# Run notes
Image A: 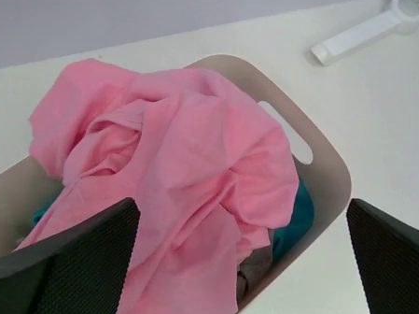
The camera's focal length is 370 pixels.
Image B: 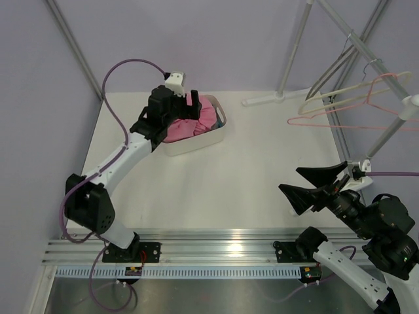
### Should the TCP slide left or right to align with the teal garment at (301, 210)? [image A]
Right

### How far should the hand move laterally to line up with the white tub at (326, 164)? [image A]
Right 7.6 centimeters

